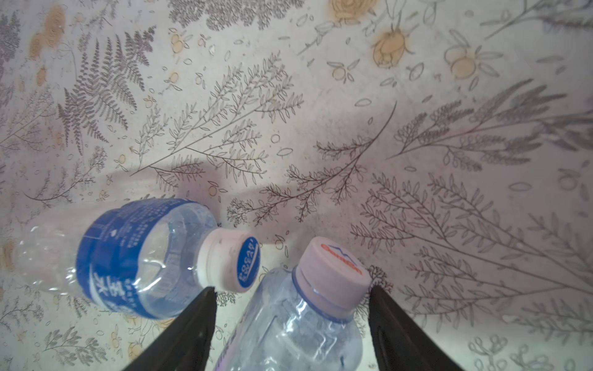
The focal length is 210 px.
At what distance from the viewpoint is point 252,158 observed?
15.0cm

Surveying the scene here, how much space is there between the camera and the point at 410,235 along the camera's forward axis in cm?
11.5

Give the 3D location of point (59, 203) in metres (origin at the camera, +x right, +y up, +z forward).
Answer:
(-0.257, -0.022, 0.229)

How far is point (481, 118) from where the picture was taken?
106 millimetres

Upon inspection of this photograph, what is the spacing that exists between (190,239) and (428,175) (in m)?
0.135

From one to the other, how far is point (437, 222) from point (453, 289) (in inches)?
1.29

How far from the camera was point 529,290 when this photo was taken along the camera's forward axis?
98 millimetres

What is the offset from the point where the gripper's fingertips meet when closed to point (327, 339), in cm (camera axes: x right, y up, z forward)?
(1.4, -1.2, -0.7)

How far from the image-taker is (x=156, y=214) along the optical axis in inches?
4.49

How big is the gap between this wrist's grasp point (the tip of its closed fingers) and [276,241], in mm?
50

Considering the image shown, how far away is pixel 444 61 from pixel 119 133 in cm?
26.3

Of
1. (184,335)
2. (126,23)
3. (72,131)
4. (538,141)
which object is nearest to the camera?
(184,335)

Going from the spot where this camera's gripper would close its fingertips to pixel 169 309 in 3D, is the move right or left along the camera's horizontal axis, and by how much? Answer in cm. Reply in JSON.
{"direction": "left", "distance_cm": 6.6}

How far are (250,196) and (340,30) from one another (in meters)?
0.117

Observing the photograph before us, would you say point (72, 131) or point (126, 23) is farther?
point (72, 131)

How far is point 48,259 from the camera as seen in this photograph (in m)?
0.126

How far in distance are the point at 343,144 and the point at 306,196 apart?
0.039 m

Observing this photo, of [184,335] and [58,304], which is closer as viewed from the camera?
[184,335]

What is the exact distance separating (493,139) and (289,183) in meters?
0.111

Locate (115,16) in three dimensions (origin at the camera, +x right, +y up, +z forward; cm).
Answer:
(-17.5, 15.2, 20.4)

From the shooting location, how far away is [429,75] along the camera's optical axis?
11.4 cm

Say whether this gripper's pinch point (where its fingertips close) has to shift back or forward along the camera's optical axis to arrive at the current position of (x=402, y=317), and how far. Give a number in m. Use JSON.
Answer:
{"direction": "back", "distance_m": 0.022}

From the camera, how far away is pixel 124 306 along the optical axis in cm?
10.4

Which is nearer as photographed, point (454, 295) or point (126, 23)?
point (454, 295)

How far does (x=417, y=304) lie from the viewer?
0.372 feet

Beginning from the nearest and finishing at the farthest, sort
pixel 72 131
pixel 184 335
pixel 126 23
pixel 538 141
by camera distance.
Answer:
pixel 184 335
pixel 538 141
pixel 126 23
pixel 72 131

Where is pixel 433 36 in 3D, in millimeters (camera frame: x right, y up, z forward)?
(77, 74, 114)
